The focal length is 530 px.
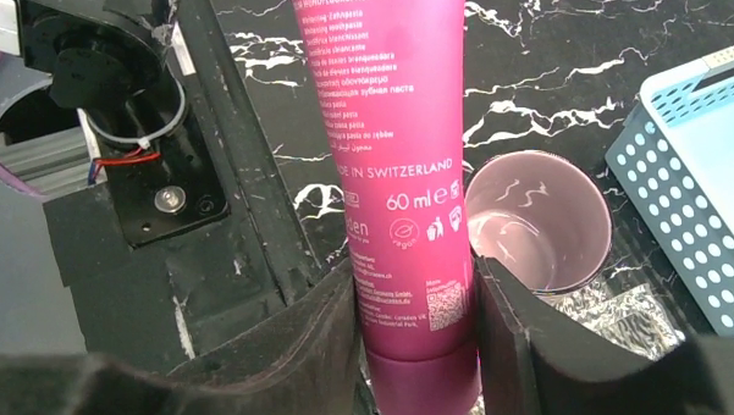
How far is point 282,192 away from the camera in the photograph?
39.5cm

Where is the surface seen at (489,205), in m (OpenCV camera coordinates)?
(0.084, -0.001, 0.358)

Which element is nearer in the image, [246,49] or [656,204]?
[656,204]

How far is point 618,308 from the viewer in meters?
0.358

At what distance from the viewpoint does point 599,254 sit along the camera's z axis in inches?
11.20

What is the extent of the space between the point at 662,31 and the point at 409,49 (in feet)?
1.538

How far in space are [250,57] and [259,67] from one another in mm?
12

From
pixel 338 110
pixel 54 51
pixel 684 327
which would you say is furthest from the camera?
pixel 684 327

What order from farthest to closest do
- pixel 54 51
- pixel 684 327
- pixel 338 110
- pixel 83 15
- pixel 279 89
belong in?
pixel 279 89 > pixel 684 327 > pixel 54 51 > pixel 83 15 > pixel 338 110

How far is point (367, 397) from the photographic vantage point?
332 millimetres

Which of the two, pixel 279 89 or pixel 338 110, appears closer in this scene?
pixel 338 110

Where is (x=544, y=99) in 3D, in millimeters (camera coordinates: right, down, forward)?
(148, -90, 428)

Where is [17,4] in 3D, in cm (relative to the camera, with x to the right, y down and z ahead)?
(-16.3, -9.6, 26.5)

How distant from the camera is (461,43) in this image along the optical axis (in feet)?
0.362

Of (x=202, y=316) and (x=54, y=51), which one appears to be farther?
(x=202, y=316)

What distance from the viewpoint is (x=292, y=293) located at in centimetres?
35.8

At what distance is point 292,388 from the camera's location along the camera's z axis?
69 mm

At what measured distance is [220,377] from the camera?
0.069 metres

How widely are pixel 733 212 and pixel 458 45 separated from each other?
387 millimetres

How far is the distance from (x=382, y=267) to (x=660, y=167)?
0.296 metres

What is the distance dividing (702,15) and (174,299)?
52.4 cm

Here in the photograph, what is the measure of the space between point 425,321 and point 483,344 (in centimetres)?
1.6

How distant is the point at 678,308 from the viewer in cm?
35.8
